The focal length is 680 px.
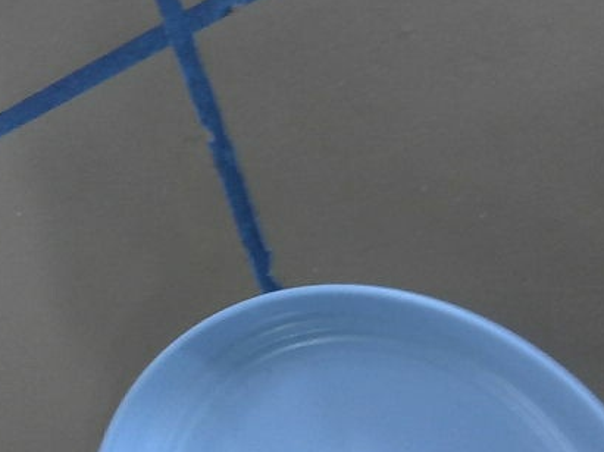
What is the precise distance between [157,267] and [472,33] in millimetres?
146

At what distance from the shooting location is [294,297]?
224 millimetres

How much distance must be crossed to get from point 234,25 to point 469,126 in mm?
97

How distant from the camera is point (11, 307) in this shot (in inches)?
11.56

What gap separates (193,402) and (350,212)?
0.301 feet

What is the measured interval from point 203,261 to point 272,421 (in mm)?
67

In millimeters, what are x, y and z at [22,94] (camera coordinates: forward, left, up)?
(292, 120, 57)

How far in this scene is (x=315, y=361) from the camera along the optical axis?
24.2 centimetres

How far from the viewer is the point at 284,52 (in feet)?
0.83

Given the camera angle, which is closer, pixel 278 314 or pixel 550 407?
pixel 550 407

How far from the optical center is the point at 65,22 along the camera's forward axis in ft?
0.94

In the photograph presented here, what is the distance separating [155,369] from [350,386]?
2.75 inches

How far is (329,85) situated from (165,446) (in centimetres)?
14.8

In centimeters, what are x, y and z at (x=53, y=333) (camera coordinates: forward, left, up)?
(28.7, 10.6, -4.6)

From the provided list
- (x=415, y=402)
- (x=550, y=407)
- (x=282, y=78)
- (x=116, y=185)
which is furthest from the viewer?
(x=116, y=185)

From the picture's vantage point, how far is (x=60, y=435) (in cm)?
28.5

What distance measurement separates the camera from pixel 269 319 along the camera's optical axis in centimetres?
23.3

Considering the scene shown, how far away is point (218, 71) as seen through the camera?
0.26m

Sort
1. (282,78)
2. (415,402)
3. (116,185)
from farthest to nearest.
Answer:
(116,185)
(282,78)
(415,402)

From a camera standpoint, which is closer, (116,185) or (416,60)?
(416,60)

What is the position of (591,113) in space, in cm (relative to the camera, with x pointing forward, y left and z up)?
(22.1, -9.2, 3.6)

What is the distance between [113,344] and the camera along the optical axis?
27.7 cm

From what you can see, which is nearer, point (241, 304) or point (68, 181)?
point (241, 304)
